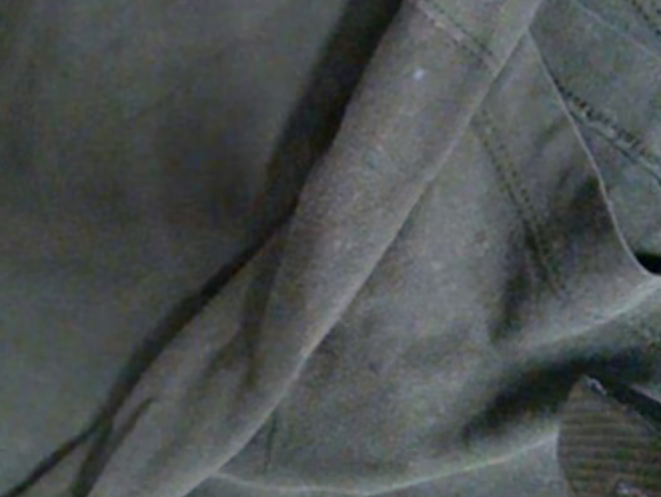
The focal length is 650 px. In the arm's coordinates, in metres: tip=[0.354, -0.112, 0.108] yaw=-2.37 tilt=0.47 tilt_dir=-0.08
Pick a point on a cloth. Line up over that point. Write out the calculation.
Cloth: pixel (275, 129)
Where the gripper would land: (369, 258)
Error right in the picture ≈ -0.034 m
Error up in the picture ≈ 0.037 m
Picture right, in the arm's axes = (cos(yaw), sin(yaw)) = (cos(-2.37), sin(-2.37)) = (-0.717, -0.697)
Picture up, in the arm's axes = (-sin(yaw), cos(yaw)) = (0.697, -0.717)
Move = error right · picture right + error up · picture up = -0.034 · (-0.717, -0.697) + 0.037 · (0.697, -0.717) = (0.050, -0.003) m
New position = tip + move = (0.354, -0.112) + (0.050, -0.003) = (0.404, -0.115) m
Length of the move = √(0.050² + (-0.003)²) = 0.050 m
Lined up already (within 0.02 m)? 0.050 ≥ 0.02, so no
